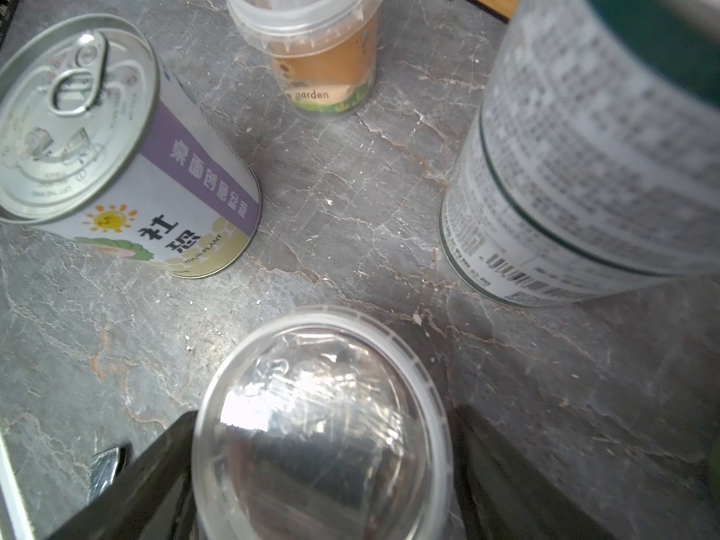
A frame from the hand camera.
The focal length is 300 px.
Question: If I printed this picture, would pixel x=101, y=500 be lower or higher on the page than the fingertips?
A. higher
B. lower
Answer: B

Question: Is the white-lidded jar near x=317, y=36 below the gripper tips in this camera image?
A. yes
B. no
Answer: B

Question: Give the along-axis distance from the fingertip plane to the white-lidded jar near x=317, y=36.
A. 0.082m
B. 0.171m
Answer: A

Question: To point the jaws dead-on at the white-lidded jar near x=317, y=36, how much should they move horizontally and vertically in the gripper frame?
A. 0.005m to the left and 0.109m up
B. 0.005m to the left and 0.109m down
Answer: A

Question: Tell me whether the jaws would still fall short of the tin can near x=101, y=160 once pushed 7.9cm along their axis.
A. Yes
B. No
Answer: B

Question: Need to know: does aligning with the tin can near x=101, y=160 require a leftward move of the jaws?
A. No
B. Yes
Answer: B

